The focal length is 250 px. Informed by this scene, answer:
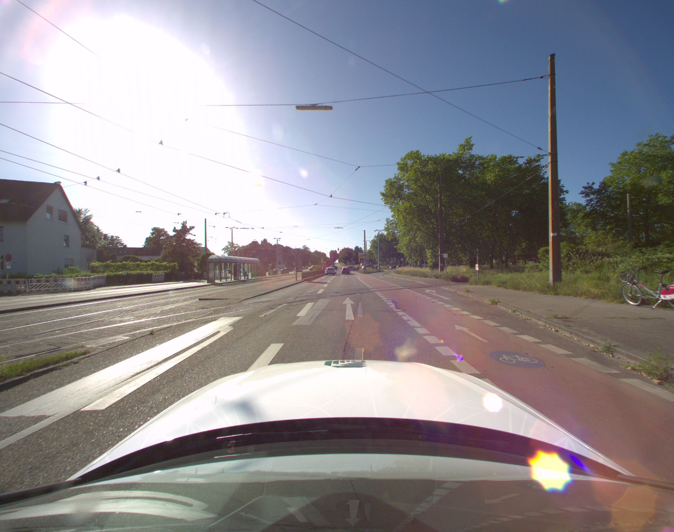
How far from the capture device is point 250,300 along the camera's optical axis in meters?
11.6

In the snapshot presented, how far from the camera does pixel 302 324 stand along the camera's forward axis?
6696 millimetres

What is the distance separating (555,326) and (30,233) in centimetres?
4021

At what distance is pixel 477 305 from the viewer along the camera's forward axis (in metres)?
9.28

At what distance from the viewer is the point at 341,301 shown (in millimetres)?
10771

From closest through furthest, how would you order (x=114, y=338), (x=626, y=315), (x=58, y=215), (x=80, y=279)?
(x=114, y=338) → (x=626, y=315) → (x=80, y=279) → (x=58, y=215)

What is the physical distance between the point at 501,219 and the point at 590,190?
20585 millimetres

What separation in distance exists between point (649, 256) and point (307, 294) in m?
16.0

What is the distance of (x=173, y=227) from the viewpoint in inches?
1738

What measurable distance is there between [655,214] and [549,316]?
42998 mm

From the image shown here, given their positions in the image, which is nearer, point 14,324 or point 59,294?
point 14,324

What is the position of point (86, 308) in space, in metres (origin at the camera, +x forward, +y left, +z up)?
(10.41, 10.52, -1.79)

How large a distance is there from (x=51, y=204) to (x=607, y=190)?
71.0 metres

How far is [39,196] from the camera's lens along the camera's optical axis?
26.6 metres

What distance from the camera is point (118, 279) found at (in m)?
27.1

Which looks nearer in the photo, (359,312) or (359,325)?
(359,325)

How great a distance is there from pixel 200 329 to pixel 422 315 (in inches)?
243

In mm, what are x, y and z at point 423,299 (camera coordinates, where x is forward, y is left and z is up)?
(10996, -3554, -1518)

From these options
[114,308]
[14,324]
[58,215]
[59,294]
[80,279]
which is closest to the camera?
[14,324]

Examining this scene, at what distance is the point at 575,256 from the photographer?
1554 centimetres

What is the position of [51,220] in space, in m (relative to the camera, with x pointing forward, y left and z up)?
(27.49, 31.67, 4.73)

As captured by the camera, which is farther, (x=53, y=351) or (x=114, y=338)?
(x=114, y=338)

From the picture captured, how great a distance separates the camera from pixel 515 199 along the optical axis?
2873 centimetres
